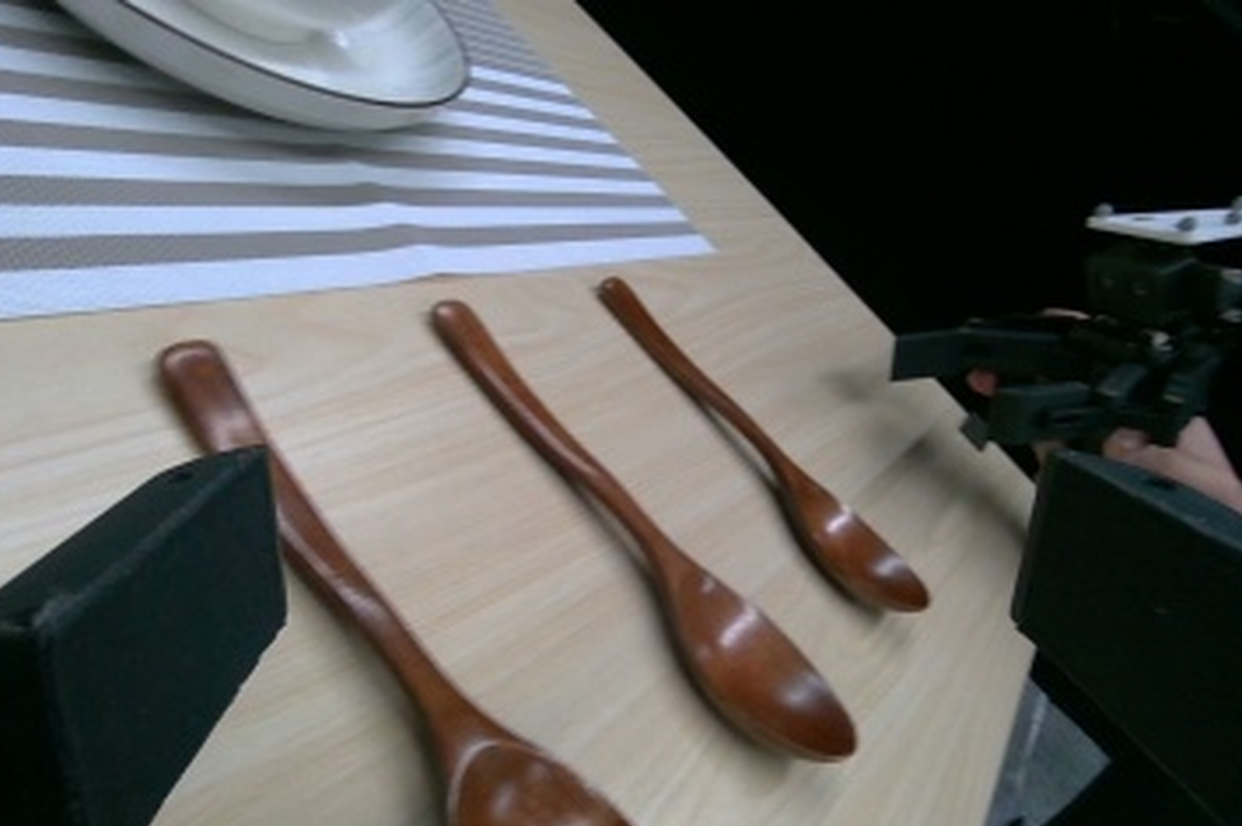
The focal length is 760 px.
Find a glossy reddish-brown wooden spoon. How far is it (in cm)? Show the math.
Pixel: (757, 680)
Edge pixels: (435, 310), (827, 758)
Apparent size = sqrt((827 - 435)^2 + (758 - 310)^2) = 595 px
Real size: about 17.7 cm
Depth = focal length * real size / apparent size = 760 * 17.7 / 595 = 22.6 cm
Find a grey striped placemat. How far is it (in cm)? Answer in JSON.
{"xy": [64, 187], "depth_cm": 20.3}
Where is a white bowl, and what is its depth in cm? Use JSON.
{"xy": [351, 64], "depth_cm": 32.2}
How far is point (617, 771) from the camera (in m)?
0.184
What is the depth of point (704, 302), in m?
0.391
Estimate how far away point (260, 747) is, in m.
0.143
